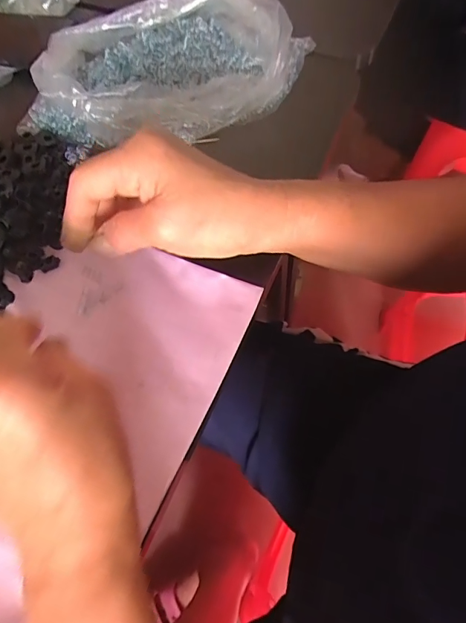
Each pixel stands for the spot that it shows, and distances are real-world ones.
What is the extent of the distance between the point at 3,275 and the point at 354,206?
10.05 inches

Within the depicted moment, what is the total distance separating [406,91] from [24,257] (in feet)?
2.20

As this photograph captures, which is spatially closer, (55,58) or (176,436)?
(176,436)

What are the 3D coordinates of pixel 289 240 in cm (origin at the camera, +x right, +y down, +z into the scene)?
(3.5, -4.4, 26.3)

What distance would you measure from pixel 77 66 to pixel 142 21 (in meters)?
0.07

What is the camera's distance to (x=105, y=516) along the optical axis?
0.18 meters

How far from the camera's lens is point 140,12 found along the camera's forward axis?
14.58 inches

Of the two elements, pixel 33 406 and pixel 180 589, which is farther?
pixel 180 589

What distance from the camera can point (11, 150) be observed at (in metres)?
0.38

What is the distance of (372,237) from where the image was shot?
0.28 metres

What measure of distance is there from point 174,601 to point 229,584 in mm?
131

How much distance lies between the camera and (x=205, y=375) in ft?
0.92

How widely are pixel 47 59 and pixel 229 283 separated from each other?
247 mm

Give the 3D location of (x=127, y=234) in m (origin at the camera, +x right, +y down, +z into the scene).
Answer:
(-0.062, -0.045, 0.250)

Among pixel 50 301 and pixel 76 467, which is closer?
pixel 76 467

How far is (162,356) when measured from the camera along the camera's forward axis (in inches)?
11.34

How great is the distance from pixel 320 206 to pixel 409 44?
61.0cm

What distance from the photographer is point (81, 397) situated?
0.636 ft

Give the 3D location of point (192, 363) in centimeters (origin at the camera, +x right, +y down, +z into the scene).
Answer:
(-2.7, 3.5, 28.4)

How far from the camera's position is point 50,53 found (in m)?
0.36

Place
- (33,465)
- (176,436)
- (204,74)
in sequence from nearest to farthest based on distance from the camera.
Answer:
(33,465) → (176,436) → (204,74)

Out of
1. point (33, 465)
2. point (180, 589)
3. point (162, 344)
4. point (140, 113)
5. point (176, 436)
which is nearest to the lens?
point (33, 465)

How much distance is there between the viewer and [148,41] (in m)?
0.39
